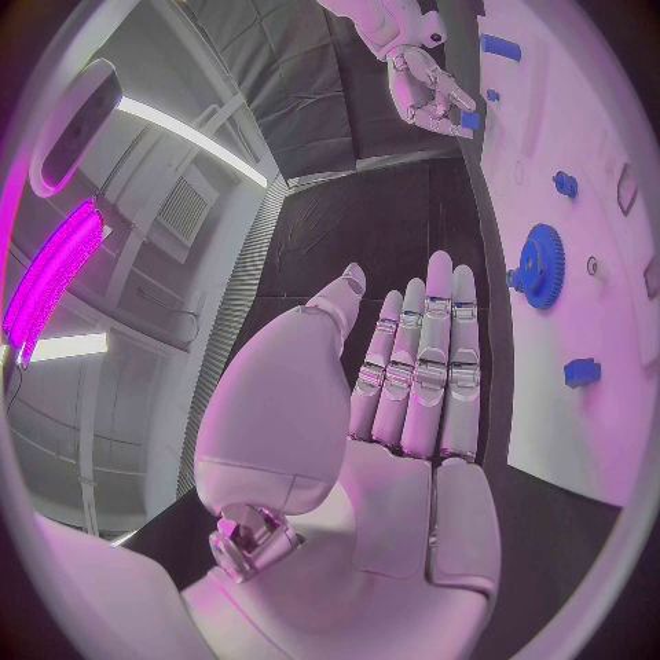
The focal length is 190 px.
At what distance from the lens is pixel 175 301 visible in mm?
1595

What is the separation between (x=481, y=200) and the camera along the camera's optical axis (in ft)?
0.834

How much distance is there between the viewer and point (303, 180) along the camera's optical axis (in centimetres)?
133.9

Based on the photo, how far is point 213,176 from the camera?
1.692 meters

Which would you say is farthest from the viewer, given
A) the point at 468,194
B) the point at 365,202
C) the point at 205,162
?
the point at 205,162

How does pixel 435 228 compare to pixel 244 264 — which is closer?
pixel 435 228

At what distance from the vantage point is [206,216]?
68.22 inches

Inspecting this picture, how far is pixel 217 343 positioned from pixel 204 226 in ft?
3.880

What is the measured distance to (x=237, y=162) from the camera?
131.5cm

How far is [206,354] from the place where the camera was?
5.105 feet

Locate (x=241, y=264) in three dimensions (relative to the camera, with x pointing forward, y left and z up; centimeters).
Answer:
(160.3, 87.3, 52.4)

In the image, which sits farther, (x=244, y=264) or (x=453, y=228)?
(x=244, y=264)

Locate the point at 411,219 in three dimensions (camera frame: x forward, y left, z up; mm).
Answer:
(789, -381, 442)

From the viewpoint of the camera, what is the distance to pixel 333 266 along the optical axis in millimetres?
940

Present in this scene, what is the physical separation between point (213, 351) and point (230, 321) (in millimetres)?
301

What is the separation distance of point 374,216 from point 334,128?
572 mm

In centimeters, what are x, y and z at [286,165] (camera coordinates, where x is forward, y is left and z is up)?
(115.9, 34.7, 100.9)

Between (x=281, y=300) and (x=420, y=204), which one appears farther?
(x=281, y=300)

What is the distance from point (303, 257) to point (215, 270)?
4.369ft

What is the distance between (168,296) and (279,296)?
154.1cm

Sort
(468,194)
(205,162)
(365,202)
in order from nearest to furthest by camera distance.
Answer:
(468,194), (365,202), (205,162)

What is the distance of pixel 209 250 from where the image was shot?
5.761ft

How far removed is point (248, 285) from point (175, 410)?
1.392m
